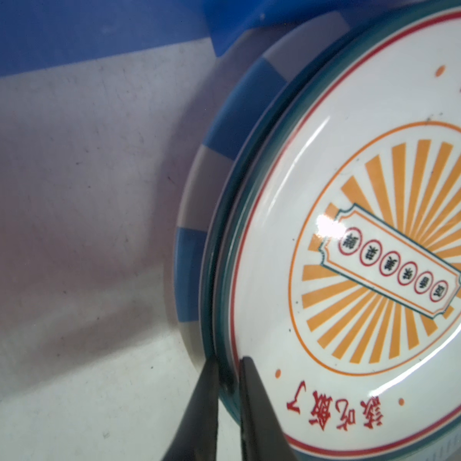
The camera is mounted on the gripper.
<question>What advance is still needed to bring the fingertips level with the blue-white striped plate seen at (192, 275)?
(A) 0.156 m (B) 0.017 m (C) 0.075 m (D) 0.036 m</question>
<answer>B</answer>
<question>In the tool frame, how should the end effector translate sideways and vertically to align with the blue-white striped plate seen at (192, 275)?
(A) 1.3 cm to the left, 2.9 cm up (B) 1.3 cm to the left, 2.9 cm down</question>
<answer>A</answer>
